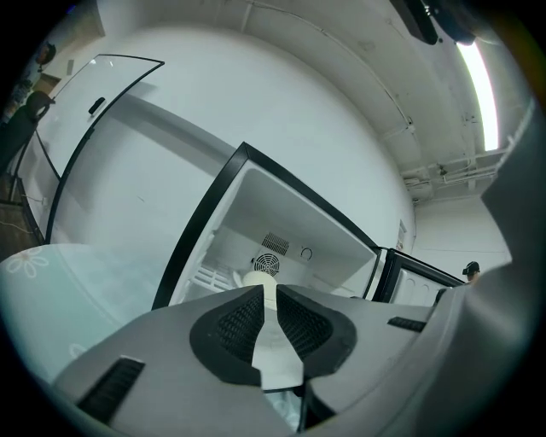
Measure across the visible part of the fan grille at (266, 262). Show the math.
Real span: about 7.9 cm
Edge pixels: (255, 259), (279, 267)
Span in pixels = sqrt((279 - 255)^2 + (267 - 259)^2) = 25 px
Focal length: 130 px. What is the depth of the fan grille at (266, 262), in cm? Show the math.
Depth = focal length * real span / span in pixels = 130 * 7.9 / 25 = 41.1 cm
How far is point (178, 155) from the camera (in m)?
0.639
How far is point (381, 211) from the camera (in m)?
1.164
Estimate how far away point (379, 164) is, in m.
1.220
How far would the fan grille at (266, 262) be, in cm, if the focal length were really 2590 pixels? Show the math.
Depth = focal length * real span / span in pixels = 2590 * 7.9 / 25 = 818.4 cm
